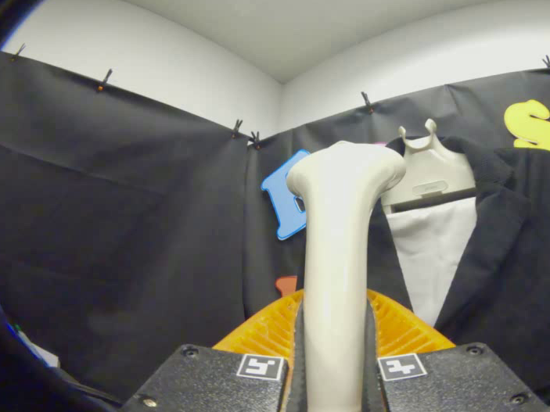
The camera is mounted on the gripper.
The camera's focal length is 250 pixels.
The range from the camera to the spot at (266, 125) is 1716 mm.
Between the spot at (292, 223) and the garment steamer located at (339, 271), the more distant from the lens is the spot at (292, 223).
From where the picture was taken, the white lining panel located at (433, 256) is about 239 mm away.
